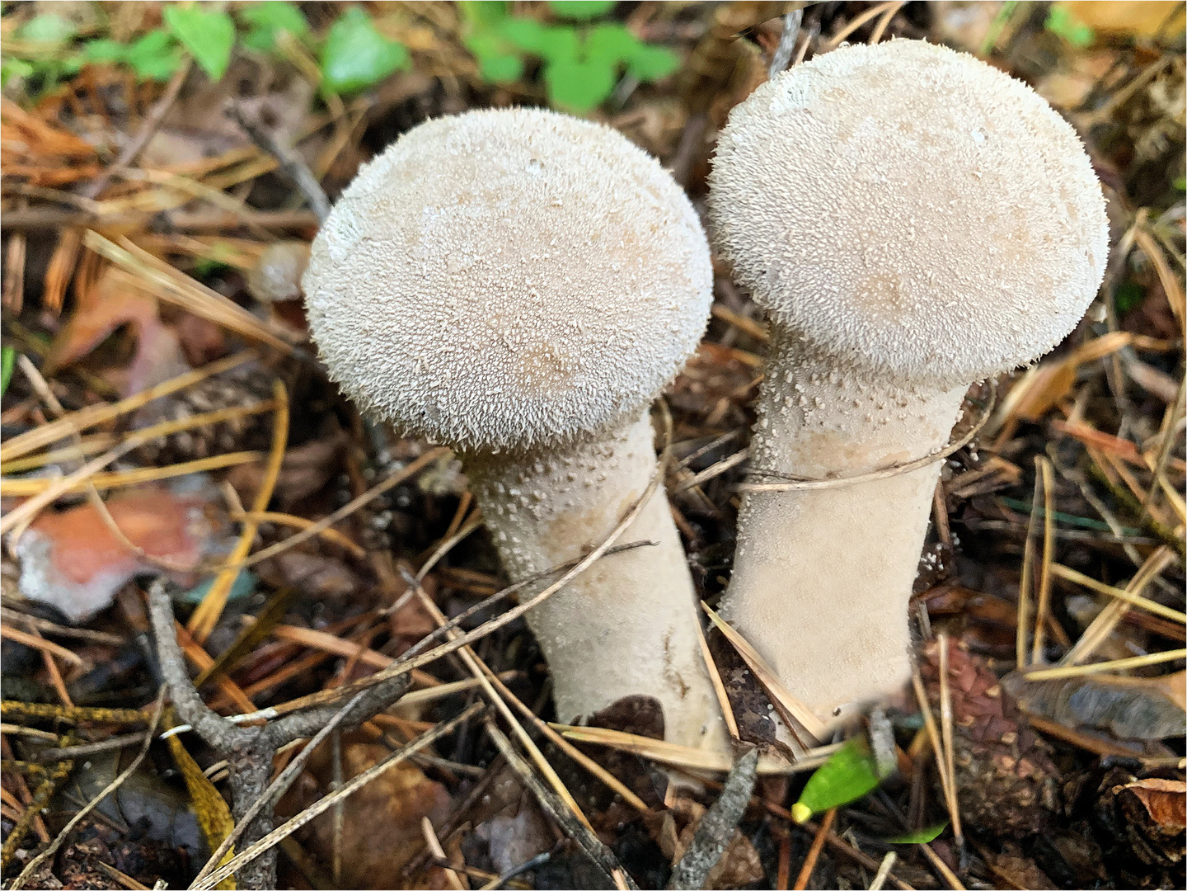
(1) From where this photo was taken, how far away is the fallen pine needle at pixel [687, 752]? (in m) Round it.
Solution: 0.14 meters.
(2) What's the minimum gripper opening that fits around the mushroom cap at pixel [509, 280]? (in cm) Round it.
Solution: 5 centimeters.
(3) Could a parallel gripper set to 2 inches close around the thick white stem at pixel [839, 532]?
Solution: Yes.
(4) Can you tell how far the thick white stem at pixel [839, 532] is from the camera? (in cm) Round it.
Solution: 13 centimeters.
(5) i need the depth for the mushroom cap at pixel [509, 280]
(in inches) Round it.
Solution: 4 inches.
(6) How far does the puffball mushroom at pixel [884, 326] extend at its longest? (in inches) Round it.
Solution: 3 inches.
